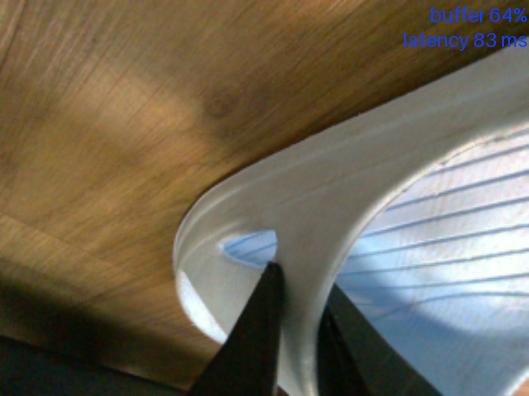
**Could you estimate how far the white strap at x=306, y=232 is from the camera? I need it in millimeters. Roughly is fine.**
89

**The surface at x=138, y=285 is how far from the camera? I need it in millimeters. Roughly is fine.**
229

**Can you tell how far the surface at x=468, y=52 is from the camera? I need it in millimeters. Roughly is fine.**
86

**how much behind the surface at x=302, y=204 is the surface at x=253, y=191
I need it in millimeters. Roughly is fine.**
23

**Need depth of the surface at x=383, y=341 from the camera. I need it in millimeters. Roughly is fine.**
67

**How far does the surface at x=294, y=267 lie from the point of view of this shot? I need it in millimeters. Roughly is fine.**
86

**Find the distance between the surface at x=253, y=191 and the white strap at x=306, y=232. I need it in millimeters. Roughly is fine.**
37

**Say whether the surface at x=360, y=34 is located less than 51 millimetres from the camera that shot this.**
no

